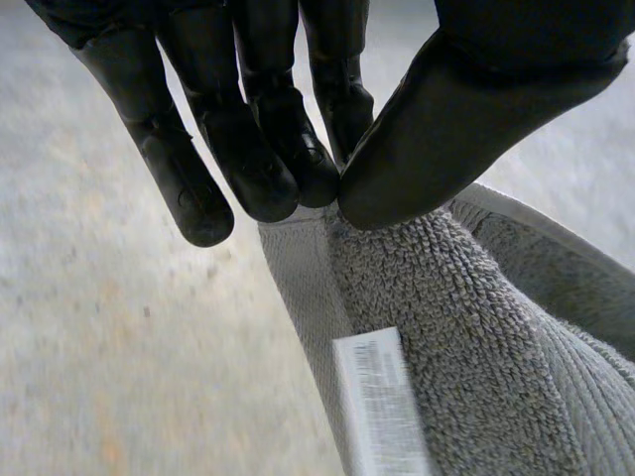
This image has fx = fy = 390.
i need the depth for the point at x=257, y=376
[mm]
491 mm.
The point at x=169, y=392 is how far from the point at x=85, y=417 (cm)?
About 9.0 cm.
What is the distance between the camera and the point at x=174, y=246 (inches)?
Estimated at 21.9 in.
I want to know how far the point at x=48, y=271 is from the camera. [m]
0.507 m, roughly.
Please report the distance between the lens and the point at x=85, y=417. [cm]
I'd say 43.4 cm.
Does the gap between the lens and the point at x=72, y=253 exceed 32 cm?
yep
